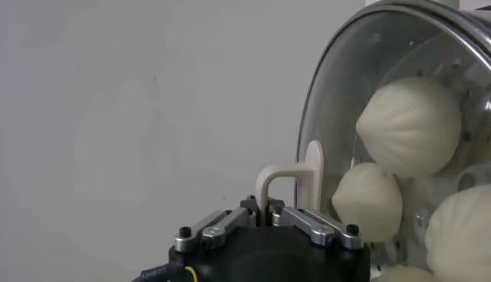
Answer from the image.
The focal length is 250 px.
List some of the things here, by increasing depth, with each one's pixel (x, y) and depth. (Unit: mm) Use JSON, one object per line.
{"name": "white steamed bun", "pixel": [458, 234], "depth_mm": 127}
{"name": "white steamed bun", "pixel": [410, 126], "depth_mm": 169}
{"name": "white steamed bun", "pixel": [367, 196], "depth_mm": 233}

